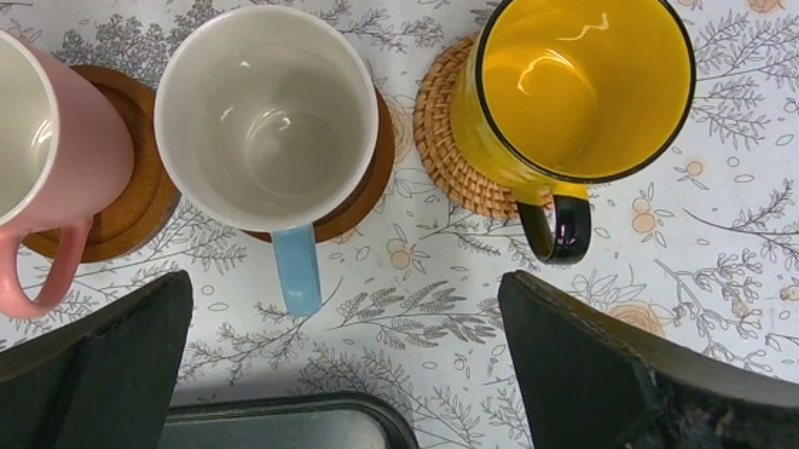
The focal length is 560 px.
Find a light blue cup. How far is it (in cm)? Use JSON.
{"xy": [265, 117], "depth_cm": 30.3}
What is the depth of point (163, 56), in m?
0.315
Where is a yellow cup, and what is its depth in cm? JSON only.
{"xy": [576, 87], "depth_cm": 29.7}
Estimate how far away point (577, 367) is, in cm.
10.0
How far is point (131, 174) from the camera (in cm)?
30.4
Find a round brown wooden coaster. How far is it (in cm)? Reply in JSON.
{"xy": [138, 213], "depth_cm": 30.4}
